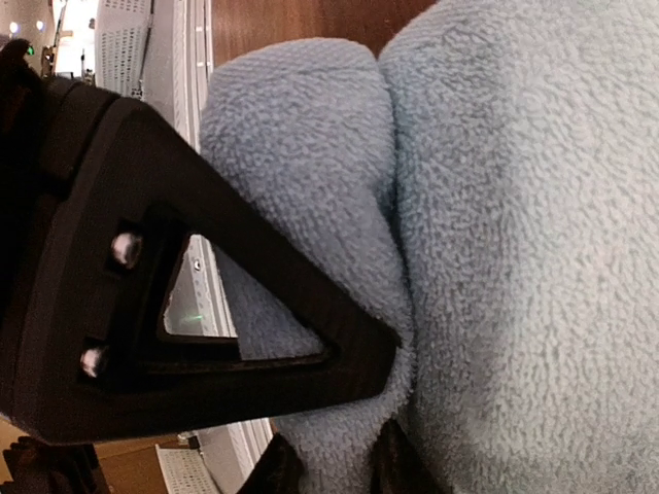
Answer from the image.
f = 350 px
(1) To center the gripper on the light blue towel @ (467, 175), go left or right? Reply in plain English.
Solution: To grasp the light blue towel @ (467, 175), the jaws have to slide right.
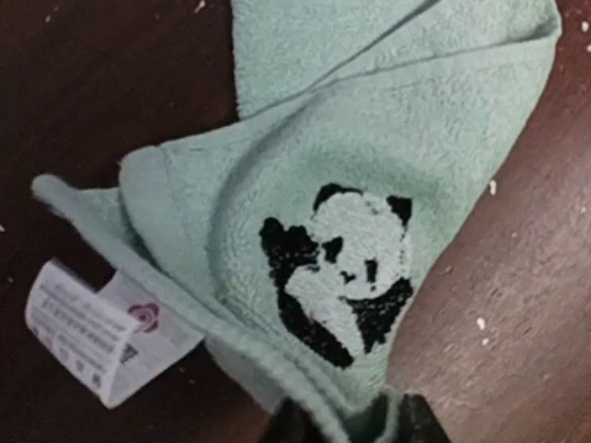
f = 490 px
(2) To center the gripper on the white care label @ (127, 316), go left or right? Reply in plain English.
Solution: To grasp the white care label @ (127, 316), the jaws have to slide left.
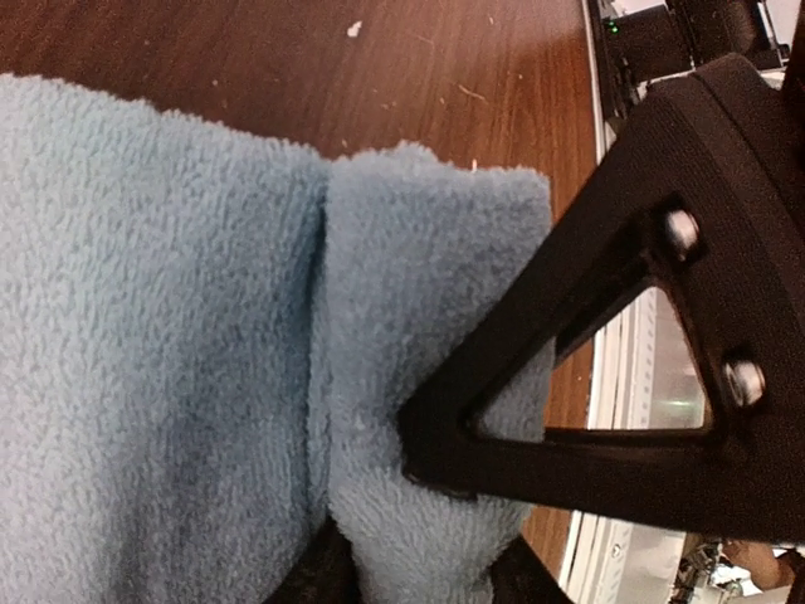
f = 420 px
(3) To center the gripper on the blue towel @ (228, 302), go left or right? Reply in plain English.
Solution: To grasp the blue towel @ (228, 302), the jaws have to slide left.
